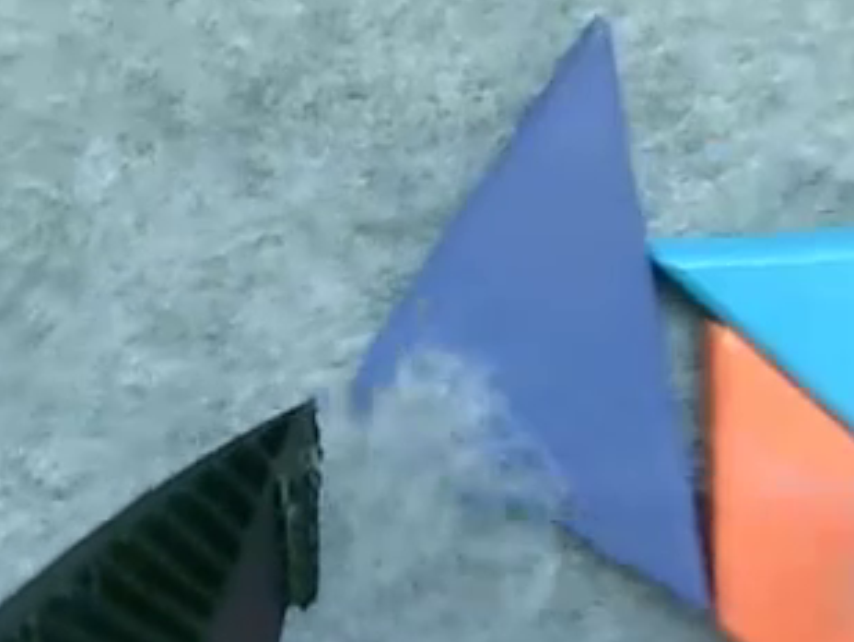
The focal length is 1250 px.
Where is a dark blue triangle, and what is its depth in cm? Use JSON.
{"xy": [534, 289], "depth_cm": 13.3}
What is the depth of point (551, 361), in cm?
13.5
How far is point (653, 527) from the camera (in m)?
0.137
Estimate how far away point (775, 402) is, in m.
0.133
